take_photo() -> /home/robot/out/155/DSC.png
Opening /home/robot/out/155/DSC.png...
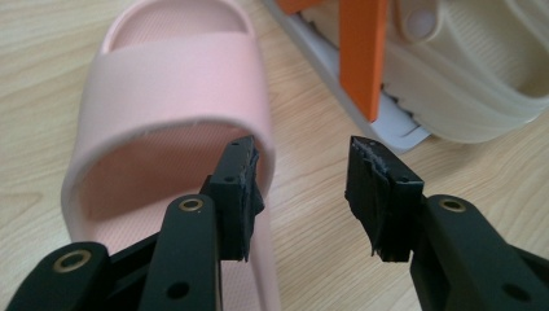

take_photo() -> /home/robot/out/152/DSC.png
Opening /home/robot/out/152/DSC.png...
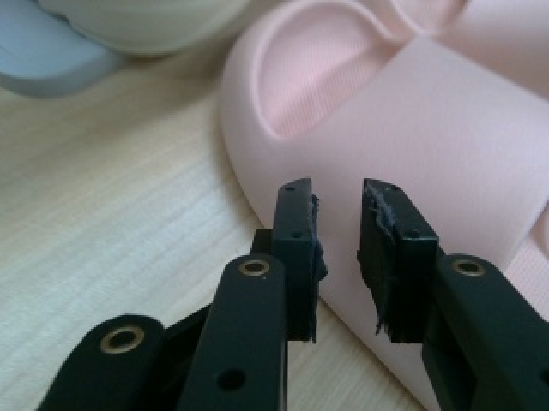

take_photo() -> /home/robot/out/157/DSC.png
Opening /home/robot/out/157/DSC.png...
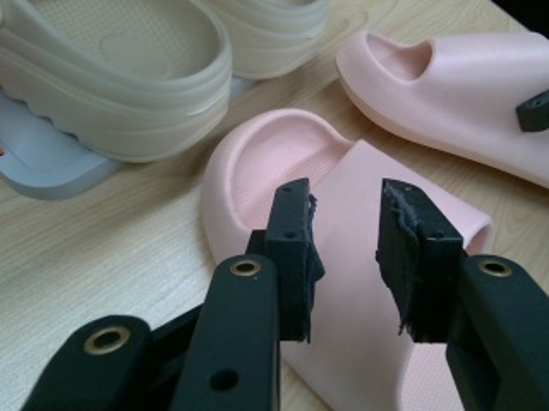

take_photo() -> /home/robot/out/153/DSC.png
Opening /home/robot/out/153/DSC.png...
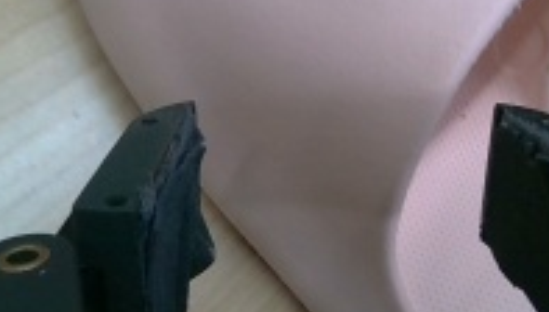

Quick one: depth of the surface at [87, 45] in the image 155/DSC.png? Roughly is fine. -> About 7 inches from the camera.
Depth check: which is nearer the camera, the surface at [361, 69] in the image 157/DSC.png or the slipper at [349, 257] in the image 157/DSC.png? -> It's the slipper at [349, 257] in the image 157/DSC.png.
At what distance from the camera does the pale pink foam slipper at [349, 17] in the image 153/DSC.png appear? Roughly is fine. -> About 5 inches.
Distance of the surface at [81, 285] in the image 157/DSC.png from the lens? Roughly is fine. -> I'd estimate 7 inches.
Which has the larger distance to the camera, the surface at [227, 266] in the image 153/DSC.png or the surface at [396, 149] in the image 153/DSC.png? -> The surface at [227, 266] in the image 153/DSC.png is the more distant one.
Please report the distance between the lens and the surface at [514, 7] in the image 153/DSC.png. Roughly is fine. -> I'd estimate 5 inches.
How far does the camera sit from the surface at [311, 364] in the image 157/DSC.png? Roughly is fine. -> About 6 inches.
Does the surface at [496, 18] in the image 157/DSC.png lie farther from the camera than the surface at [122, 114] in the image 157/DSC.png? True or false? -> True
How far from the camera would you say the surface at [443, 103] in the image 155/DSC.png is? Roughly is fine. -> Depth: 7 inches.
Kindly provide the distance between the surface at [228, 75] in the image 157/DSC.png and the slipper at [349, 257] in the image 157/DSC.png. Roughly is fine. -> 4 inches
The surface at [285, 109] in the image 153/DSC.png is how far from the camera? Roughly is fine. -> The camera is 5 inches from the surface at [285, 109] in the image 153/DSC.png.
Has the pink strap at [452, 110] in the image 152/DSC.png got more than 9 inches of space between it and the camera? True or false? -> False
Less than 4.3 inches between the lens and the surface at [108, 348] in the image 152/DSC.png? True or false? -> True
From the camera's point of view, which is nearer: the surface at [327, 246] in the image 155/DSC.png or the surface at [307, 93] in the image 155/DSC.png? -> It's the surface at [327, 246] in the image 155/DSC.png.
